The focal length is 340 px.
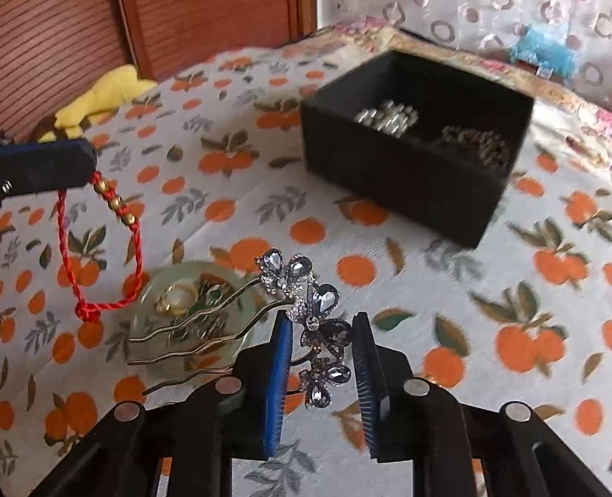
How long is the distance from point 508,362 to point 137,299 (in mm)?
207

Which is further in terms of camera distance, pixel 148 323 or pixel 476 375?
pixel 148 323

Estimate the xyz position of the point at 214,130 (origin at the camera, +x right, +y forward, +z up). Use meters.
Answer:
(-0.082, 0.278, 0.104)

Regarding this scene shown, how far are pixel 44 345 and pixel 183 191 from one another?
14.9cm

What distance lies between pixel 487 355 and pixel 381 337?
0.183 ft

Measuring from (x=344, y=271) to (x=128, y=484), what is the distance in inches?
5.86

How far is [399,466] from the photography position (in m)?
0.118

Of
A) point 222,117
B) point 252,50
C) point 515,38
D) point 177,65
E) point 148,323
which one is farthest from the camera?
point 515,38

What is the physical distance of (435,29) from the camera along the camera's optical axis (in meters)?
1.589

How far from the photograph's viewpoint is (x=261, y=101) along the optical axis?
0.301 meters

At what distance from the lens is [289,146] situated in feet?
0.829

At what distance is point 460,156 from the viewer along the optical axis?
0.689 ft

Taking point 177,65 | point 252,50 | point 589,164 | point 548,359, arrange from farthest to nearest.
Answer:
point 177,65 → point 589,164 → point 252,50 → point 548,359

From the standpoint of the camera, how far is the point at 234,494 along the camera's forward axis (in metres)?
0.116

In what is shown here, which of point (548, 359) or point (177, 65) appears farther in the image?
point (177, 65)

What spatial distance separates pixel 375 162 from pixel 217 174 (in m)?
0.119

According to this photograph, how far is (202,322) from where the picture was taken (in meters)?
0.168

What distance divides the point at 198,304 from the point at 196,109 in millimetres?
223

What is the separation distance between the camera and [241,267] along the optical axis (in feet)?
0.616

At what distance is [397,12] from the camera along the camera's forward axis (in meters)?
1.642

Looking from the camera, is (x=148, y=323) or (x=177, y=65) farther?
(x=177, y=65)

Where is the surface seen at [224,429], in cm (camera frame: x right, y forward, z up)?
(-1.9, 6.8, -4.2)

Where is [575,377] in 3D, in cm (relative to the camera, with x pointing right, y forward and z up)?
(14.2, 12.6, -7.1)
